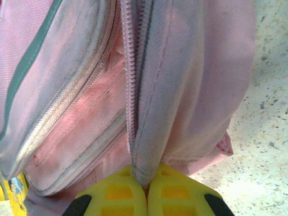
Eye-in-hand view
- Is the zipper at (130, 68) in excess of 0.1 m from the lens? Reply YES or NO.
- NO.
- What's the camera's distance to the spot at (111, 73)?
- About 10.9 cm.
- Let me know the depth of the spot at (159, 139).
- About 7.3 cm.
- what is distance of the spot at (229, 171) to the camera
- About 15.9 cm.
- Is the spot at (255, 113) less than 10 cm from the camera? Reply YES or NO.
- NO.
